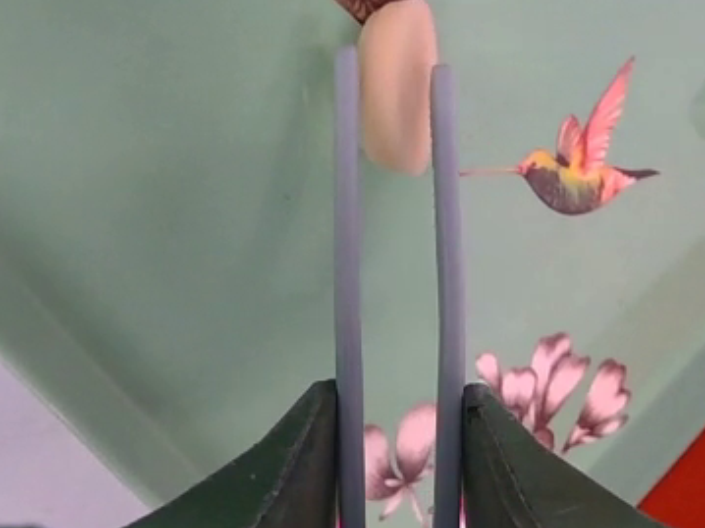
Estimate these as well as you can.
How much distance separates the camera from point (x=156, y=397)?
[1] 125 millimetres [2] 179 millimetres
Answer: 2
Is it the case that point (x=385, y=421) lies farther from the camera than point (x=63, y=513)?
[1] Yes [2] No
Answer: 1
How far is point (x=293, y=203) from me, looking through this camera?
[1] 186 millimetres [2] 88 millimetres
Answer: 1
